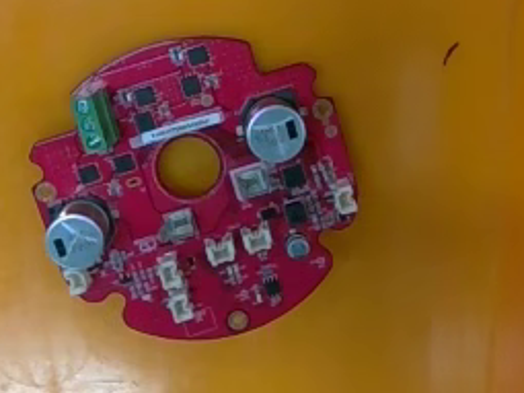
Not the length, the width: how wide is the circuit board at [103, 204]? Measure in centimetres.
about 8.7 cm
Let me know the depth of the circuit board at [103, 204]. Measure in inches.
about 9.2 in
